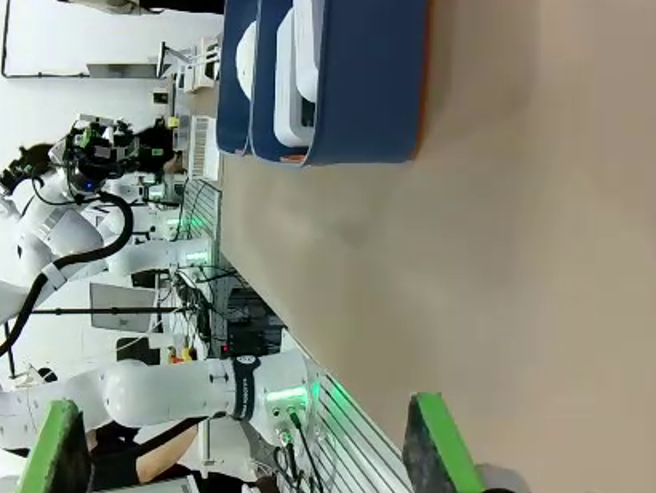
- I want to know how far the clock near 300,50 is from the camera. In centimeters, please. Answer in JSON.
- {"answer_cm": 49.6}
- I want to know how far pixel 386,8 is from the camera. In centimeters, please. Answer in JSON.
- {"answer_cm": 42.6}
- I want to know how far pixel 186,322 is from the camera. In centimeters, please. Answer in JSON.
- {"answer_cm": 261.6}
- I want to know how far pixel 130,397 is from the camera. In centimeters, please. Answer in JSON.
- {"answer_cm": 99.3}
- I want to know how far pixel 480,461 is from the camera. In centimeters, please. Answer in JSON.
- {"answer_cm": 38.7}
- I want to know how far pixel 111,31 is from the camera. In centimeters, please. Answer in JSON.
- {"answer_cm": 483.3}
